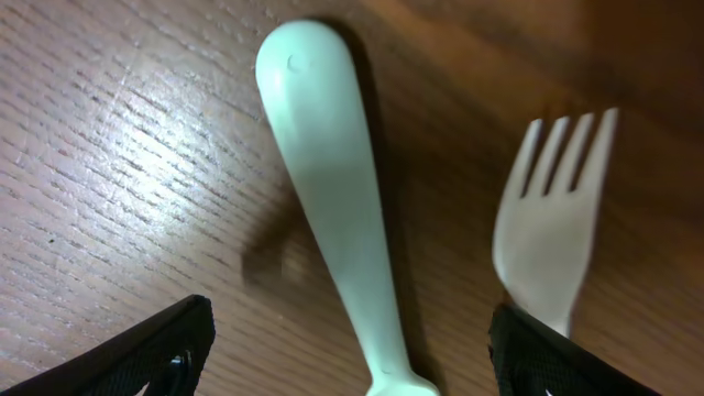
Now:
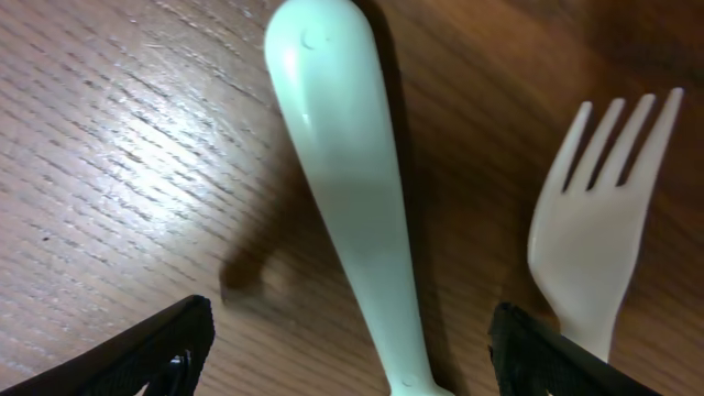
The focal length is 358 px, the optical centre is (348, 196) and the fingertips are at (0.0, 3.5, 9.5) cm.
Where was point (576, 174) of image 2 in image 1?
[532, 181]
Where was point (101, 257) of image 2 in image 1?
[104, 258]
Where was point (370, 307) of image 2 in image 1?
[353, 300]
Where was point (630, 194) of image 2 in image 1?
[580, 199]
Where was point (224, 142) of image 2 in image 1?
[219, 152]
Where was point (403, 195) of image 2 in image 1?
[380, 198]
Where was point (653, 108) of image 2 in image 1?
[592, 126]
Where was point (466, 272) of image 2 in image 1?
[439, 269]
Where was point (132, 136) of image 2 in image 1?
[134, 147]
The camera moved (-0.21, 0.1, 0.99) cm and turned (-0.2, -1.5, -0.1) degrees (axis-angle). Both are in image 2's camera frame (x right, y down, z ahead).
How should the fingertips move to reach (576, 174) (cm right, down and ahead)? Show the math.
Match in image 1: (532, 181)
Lens distortion: small
Without the rotation = (532, 181) rotated by (0.2, 1.5, 0.1) degrees = (544, 180)
Shift in x = 544 - 576 = -32 px
Pixels from centre = 544 - 348 = 196 px
Depth = (focal length * move right - pixels from centre * move ahead) / shift = (358 * (-0.21) - 196 * 0.99) / (-32) = (-75.18 - 194.04) / (-32) = -269.22 / (-32) = 8.4 cm
Right of the camera = (x - centre x) * depth / focal length = (576 - 348) * 8.4 / 358 = 5.3 cm
Down from the camera = (y - centre y) * depth / focal length = (174 - 196) * 8.4 / 358 = -0.5 cm
Offset = (right, down, depth) - fingertips = (5.3, -0.5, 8.4) - (0.0, 3.5, 9.5) = (5.3, -4.0, -1.1) cm
Between the fingers? no
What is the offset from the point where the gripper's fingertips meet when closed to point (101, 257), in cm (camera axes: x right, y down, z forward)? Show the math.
Match in image 1: (104, 258)
Lens distortion: small
Without the rotation = (104, 258) rotated by (0.2, 1.5, 0.1) degrees = (118, 255)
Shift in x = 118 - 101 = 17 px
Pixels from centre = 118 - 348 = -230 px
Depth = (focal length * move right - pixels from centre * move ahead) / shift = (358 * (-0.21) - (-230) * 0.99) / 17 = (-75.18 - (-227.7)) / 17 = 152.52 / 17 = 9.0 cm
Right of the camera = (x - centre x) * depth / focal length = (101 - 348) * 9.0 / 358 = -6.2 cm
Down from the camera = (y - centre y) * depth / focal length = (257 - 196) * 9.0 / 358 = 1.5 cm
Offset = (right, down, depth) - fingertips = (-6.2, 1.5, 9.0) - (0.0, 3.5, 9.5) = (-6.2, -2.0, -0.5) cm
Between the fingers? no
